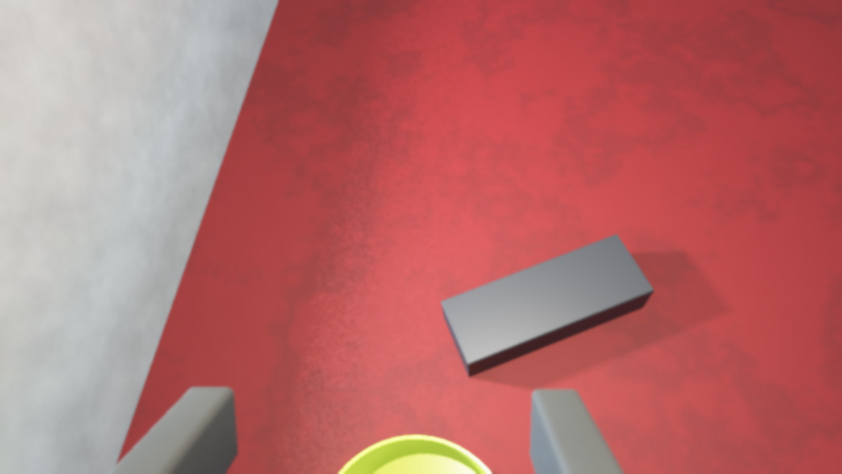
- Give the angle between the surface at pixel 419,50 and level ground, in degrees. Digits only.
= 0
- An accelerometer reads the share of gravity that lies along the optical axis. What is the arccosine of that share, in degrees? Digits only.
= 31
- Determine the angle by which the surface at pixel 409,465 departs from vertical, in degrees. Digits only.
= 90
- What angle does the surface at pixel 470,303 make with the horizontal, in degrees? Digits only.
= 0
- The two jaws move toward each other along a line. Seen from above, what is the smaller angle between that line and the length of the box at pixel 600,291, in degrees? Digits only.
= 21
